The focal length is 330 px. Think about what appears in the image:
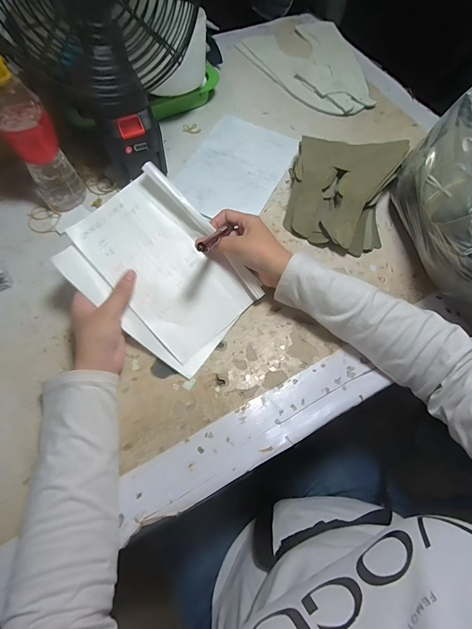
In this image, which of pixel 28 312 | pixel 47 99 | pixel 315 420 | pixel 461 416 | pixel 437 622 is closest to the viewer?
pixel 437 622

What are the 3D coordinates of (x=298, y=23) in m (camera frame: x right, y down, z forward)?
(0.129, -0.601, 0.678)

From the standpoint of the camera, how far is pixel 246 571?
0.386m

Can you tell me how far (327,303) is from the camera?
367mm

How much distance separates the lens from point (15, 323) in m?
0.403

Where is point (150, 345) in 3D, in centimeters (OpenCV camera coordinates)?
(-9.9, 3.6, 38.1)

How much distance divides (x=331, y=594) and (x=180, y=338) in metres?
0.266

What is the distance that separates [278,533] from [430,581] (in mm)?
221

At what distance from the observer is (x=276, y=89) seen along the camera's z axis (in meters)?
0.600

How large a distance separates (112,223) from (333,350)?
0.303 metres

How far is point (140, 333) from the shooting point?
0.380 meters

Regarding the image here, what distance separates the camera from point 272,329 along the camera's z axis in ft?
1.342

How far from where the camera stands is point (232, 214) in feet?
1.336

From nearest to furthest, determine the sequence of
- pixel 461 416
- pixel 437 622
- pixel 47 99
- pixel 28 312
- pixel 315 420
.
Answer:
pixel 437 622 < pixel 461 416 < pixel 315 420 < pixel 28 312 < pixel 47 99

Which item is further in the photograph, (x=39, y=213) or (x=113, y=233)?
(x=39, y=213)

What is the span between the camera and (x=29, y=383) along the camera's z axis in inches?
14.77

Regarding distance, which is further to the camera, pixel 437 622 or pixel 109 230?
pixel 109 230

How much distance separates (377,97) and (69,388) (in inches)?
26.36

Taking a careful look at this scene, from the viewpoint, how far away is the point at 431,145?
1.243 feet

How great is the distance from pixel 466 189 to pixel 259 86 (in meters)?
0.455

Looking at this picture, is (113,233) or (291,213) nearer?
(113,233)

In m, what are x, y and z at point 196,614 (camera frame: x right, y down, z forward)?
(-0.052, 0.402, 0.444)

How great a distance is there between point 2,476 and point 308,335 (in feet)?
1.193
